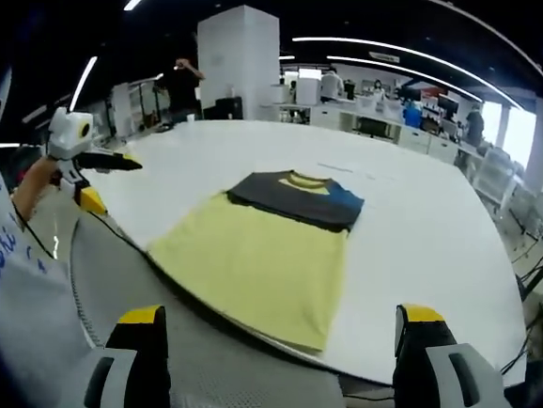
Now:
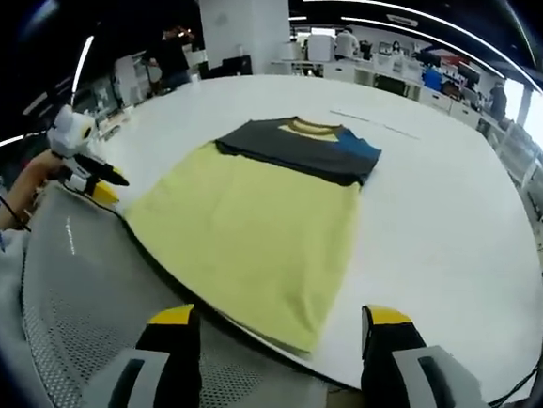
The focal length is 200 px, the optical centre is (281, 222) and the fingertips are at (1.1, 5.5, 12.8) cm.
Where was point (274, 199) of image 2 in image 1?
[282, 244]
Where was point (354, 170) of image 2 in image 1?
[342, 220]
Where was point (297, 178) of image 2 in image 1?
[297, 227]
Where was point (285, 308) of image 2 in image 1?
[300, 321]
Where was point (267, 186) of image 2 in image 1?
[275, 234]
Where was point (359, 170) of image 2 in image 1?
[346, 219]
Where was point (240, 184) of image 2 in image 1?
[252, 232]
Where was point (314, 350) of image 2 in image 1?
[324, 348]
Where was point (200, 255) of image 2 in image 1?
[226, 287]
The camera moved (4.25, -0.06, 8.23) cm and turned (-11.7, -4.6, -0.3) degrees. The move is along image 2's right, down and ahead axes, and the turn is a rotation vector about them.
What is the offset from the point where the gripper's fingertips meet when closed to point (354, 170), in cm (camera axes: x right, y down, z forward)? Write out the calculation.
Match in image 1: (342, 220)
Lens distortion: small
With the camera's turn undone = (342, 220) rotated by (11.7, 4.6, 0.3) degrees = (362, 178)
Shift in x = 362 - 354 = 8 px, too small to triangulate
Depth by eye ≈ 30.3 cm
Right of the camera ≈ 12.0 cm
Down from the camera ≈ -8.4 cm
From the fingertips = (right, down, depth) - fingertips = (12.0, -8.4, 30.3) - (1.1, 5.5, 12.8) = (10.9, -13.9, 17.5) cm
Would the fingertips close on that exact spot? no
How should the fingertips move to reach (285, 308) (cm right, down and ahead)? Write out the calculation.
Match in image 1: (300, 321)
Lens distortion: too large to triangulate
Depth by eye ≈ 18.2 cm
Right of the camera ≈ 0.4 cm
Down from the camera ≈ 8.5 cm
From the fingertips = (right, down, depth) - fingertips = (0.4, 8.5, 18.2) - (1.1, 5.5, 12.8) = (-0.7, 3.0, 5.4) cm
Would the fingertips close on that exact spot? no
